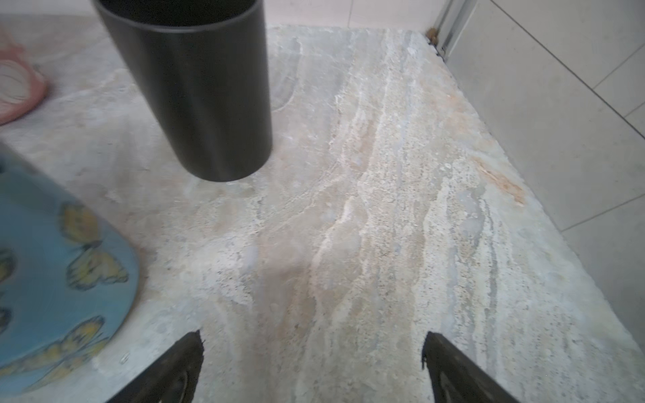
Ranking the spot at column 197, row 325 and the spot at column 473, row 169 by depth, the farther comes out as the spot at column 473, row 169.
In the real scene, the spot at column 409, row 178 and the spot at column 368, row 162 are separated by 39 millimeters, point to point.
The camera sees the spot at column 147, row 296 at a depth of 137 millimeters.
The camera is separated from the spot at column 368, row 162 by 204 millimeters.
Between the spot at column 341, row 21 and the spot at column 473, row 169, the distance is 291 millimeters.
